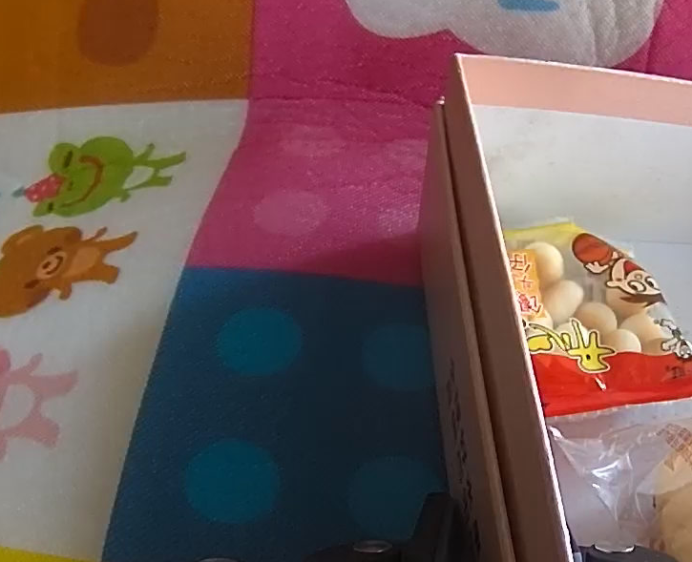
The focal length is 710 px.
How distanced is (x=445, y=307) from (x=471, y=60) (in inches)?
2.80

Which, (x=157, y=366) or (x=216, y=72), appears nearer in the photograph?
(x=157, y=366)

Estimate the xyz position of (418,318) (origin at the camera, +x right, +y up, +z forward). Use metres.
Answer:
(0.021, -0.011, 0.204)

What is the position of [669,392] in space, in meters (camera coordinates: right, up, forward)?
(0.078, -0.027, 0.160)

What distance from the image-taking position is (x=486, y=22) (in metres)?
0.263

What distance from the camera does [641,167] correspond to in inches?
8.28

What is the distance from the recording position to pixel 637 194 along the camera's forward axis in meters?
0.217

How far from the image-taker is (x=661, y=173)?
0.694ft

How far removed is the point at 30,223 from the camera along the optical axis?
26.2cm

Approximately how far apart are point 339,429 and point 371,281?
53 millimetres

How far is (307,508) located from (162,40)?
7.77 inches

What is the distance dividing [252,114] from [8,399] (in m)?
0.145

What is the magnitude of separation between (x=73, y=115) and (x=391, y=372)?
7.22 inches

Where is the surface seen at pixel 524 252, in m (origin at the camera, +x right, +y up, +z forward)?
(0.050, 0.008, 0.198)

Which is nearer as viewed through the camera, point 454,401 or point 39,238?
point 454,401

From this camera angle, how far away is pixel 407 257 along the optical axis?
0.221 metres

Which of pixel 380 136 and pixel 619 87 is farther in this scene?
pixel 380 136

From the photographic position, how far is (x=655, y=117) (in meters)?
0.198

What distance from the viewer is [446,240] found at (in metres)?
0.162

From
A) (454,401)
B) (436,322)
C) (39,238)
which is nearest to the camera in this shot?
(454,401)

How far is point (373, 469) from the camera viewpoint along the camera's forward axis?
171 millimetres

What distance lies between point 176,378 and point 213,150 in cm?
11.0

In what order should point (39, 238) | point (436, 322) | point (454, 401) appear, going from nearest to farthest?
point (454, 401) < point (436, 322) < point (39, 238)
